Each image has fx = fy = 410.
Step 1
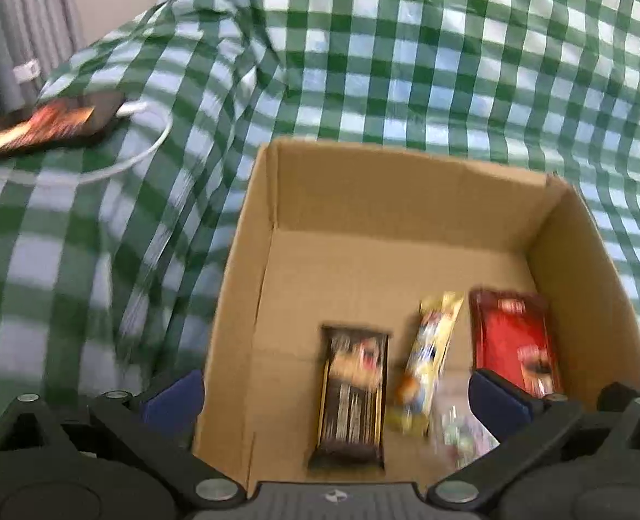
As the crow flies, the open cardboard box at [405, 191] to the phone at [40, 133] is 31.4 centimeters.
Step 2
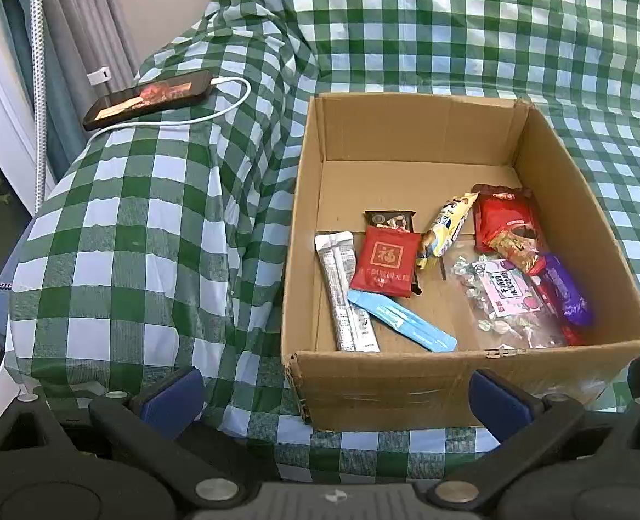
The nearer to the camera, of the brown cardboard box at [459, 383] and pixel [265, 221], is the brown cardboard box at [459, 383].
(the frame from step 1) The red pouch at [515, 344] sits 31.4 centimeters from the camera.
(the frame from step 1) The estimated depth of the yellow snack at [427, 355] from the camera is 29.1 centimeters.
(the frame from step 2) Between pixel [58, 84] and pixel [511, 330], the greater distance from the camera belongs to pixel [58, 84].
